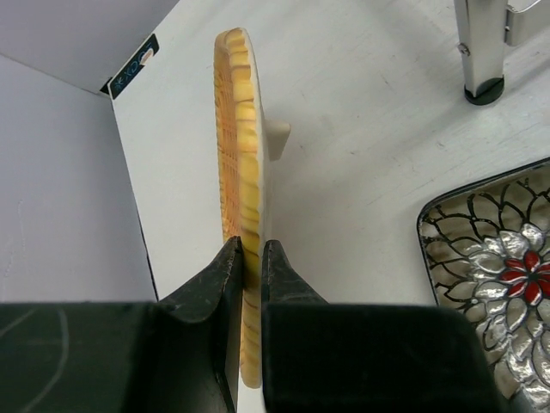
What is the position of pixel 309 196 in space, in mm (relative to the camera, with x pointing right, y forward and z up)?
(36, 296, 11)

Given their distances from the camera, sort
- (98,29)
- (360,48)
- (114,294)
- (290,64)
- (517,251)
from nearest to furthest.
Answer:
(517,251), (360,48), (290,64), (114,294), (98,29)

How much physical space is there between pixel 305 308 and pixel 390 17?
0.311m

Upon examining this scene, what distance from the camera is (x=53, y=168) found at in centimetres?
41.7

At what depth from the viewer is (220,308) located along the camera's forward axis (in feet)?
0.243

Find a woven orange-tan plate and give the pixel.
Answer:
[239, 155]

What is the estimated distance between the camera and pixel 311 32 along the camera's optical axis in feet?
1.044

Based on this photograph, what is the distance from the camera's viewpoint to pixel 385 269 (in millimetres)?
252

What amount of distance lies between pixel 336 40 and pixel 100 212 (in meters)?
0.350

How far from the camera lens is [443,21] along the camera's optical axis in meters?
0.253

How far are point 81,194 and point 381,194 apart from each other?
36.8 cm

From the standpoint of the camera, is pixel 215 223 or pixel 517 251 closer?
pixel 517 251

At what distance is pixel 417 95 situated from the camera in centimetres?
25.6

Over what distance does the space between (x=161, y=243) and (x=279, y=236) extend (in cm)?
16.2

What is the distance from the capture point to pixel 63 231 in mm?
386

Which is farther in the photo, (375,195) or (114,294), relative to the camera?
(114,294)

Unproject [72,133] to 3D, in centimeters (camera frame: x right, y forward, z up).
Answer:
(-27.3, 46.7, 10.6)

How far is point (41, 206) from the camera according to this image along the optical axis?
0.380 meters
